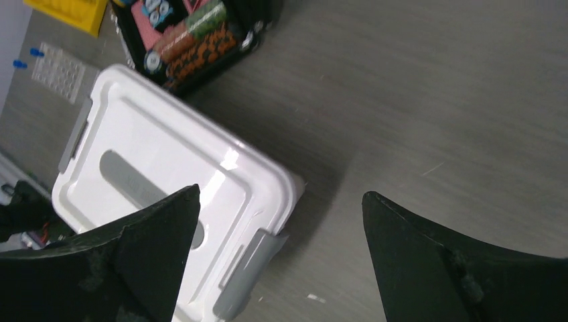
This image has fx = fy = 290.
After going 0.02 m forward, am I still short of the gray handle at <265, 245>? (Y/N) Y
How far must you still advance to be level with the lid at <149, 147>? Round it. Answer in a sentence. The gripper's remaining advance to be level with the lid at <149, 147> is 14 cm.
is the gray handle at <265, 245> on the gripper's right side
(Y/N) N
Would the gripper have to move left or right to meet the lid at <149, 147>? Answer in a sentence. With the gripper as reference, the lid at <149, 147> sits to the left.
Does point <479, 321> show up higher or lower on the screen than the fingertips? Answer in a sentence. Point <479, 321> is lower in the frame.
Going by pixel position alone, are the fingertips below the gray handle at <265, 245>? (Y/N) N.
